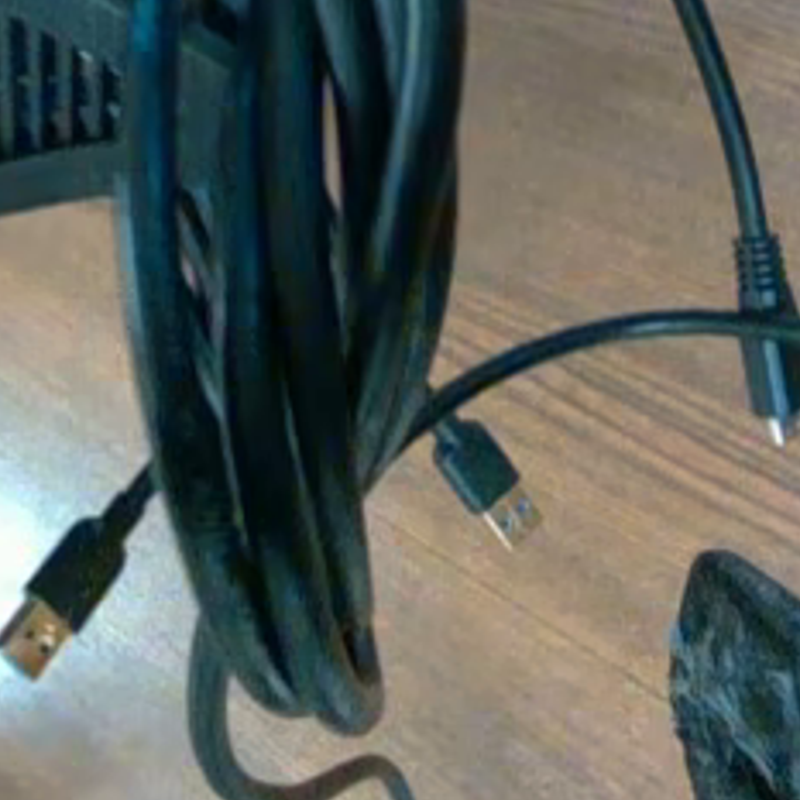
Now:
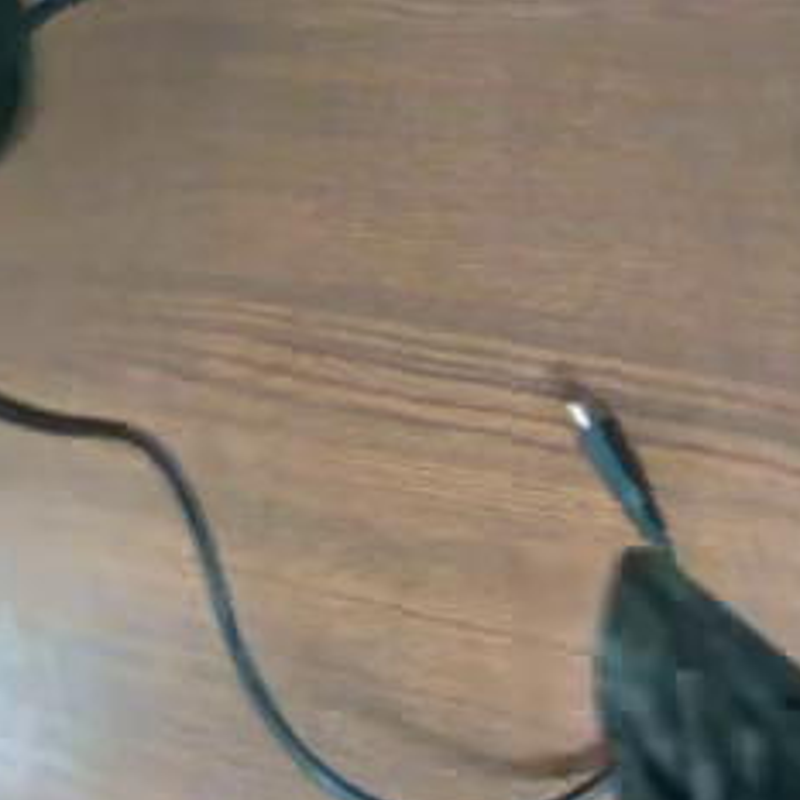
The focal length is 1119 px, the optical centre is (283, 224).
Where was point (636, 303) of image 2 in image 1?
out of view
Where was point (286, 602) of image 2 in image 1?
[509, 622]
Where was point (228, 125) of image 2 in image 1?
[587, 150]
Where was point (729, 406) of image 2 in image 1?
out of view
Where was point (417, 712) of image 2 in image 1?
[610, 776]
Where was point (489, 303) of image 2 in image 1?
out of view
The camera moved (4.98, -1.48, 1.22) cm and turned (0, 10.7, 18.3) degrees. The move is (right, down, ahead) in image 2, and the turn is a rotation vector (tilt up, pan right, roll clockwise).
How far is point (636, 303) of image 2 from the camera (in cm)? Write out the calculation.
In image 1: out of view, so can't triangulate
Depth by eye ≈ 41.1 cm
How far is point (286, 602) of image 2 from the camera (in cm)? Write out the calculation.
In image 1: (509, 622)
Lens distortion: small
Corrected for the turn = (509, 622) rotated by (0, -10.7, -18.3) degrees = (410, 554)
Disparity in x = 410 - 286 = 124 px
Pixels from centre = 410 - 283 = 127 px
Depth = (focal length * move right - pixels from centre * move ahead) / disparity = (1119 * 4.98 - 127 * 1.22) / 124 = (5572.62 - 154.94) / 124 = 5417.68 / 124 = 43.7 cm
